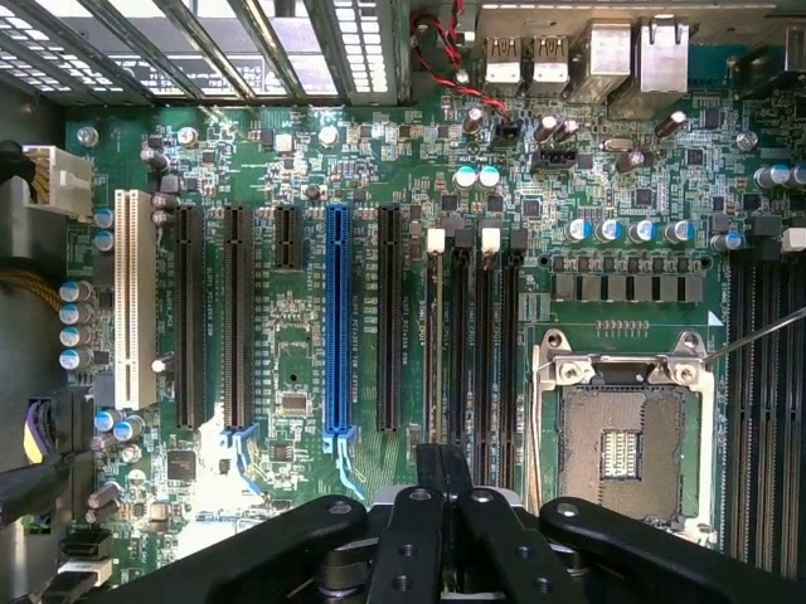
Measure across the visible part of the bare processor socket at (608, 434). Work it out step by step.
Physical size ≈ 7.6 cm
Endpoints: (530, 433), (713, 437)
Size in the image = sqrt((713 - 530)^2 + (437 - 433)^2) = 183 px
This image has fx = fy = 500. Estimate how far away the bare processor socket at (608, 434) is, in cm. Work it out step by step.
Distance from the camera = focal length * physical size / size in the image = 500 * 7.6 / 183 = 20.8 cm
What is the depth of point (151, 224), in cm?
19.8
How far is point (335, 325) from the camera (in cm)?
19.9
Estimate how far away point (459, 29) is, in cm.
17.4
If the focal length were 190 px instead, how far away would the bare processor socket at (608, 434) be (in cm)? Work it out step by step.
Distance from the camera = focal length * physical size / size in the image = 190 * 7.6 / 183 = 7.9 cm
